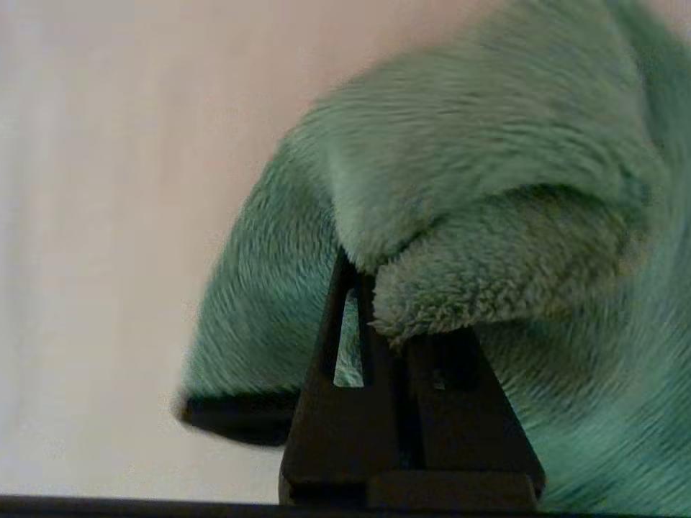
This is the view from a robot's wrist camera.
How far does the camera sit from the surface at (89,135)? Use centimeters. Roughly is fine. Digits only. -> 15
Give the depth of the surface at (20,279) relative to the camera. Use centimeters. Roughly is fine. Digits only. -> 15
What distance is the surface at (349,59) from the camera at? Use centimeters. Roughly is fine. Digits only. -> 14
I need the actual distance from the surface at (304,213) to the surface at (349,59), not the on-screen one. Use centimeters. Roughly is fine. Digits only. -> 5
Roughly how far is the surface at (197,118) from the surface at (89,135) in the actual scene? Use centimeters. Roughly is fine. Digits only. -> 4
How far from the camera would you say the surface at (260,337) is? Use centimeters. Roughly is fine. Digits only. -> 15
how far away is the surface at (24,121) from the camera in this shot
Use centimeters. Roughly is fine. Digits only. -> 15
At what distance from the camera does the surface at (304,213) appear? Use centimeters. Roughly is fine. Digits only. -> 14
